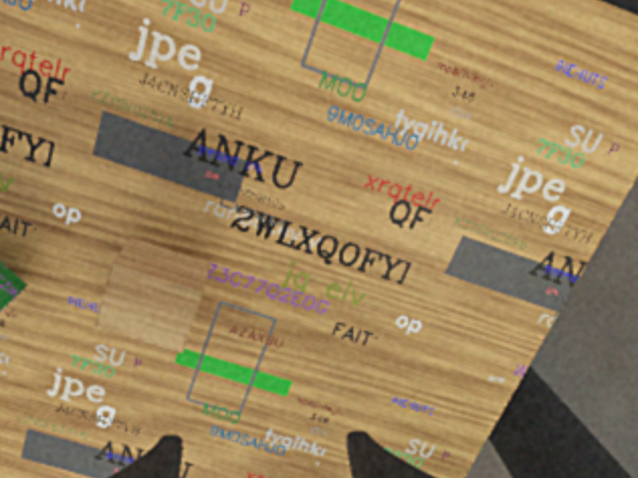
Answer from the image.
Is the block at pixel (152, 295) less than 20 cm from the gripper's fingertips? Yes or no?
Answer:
yes
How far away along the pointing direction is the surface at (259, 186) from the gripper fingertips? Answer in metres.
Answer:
approximately 0.115 m
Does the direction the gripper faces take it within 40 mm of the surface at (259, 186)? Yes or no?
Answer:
no
